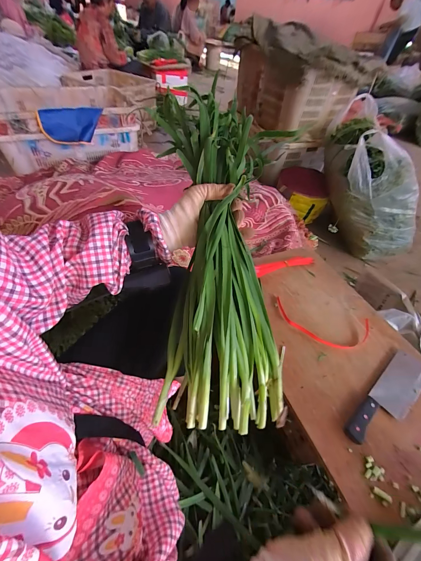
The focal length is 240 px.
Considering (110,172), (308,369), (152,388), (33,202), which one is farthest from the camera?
(110,172)

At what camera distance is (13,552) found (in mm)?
145

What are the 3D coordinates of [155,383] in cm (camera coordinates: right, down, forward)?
(-10.0, 18.7, 43.9)

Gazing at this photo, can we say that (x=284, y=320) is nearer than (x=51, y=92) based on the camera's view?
Yes

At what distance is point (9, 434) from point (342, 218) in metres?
1.297

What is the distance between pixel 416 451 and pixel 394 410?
70mm

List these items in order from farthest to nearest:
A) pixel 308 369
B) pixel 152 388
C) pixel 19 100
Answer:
pixel 19 100
pixel 308 369
pixel 152 388

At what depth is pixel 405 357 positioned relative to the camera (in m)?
0.568

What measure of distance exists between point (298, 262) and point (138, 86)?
6.304 feet

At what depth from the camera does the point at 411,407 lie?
0.499 meters

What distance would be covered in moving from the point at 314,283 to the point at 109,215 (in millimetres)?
599

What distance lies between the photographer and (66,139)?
1.096m

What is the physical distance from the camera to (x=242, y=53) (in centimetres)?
139.0

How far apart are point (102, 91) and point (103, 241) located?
1535mm

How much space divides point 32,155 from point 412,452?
1.629 meters

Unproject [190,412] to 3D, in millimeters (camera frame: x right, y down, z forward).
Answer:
(-25, 162, 297)

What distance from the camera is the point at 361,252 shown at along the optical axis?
3.942 feet

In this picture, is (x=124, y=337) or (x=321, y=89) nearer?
(x=124, y=337)

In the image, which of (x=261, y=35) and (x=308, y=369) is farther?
(x=261, y=35)

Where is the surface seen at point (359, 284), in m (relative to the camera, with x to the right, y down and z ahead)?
(0.606, 0.015, 0.986)

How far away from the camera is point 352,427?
1.497ft

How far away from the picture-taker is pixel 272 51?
1149 mm

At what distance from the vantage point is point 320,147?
1415mm
